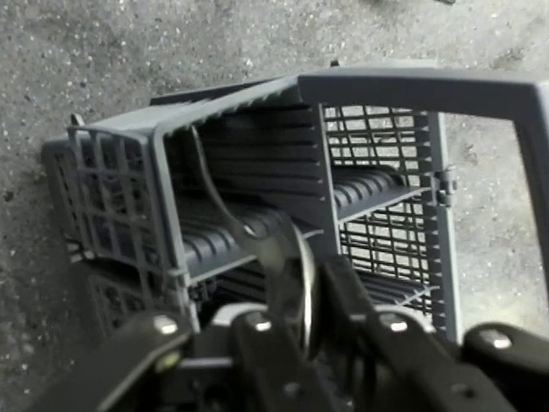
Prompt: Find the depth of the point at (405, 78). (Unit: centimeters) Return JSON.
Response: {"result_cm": 21.8}

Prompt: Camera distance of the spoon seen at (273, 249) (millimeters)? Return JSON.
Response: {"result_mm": 170}

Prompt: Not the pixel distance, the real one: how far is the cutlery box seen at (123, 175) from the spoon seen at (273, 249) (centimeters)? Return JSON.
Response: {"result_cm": 9.2}

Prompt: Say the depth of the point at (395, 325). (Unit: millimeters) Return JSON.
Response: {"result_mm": 130}

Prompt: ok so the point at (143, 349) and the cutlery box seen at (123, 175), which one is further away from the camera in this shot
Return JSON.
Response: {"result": "cutlery box seen at (123, 175)"}

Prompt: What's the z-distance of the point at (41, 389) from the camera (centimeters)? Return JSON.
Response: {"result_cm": 30.3}

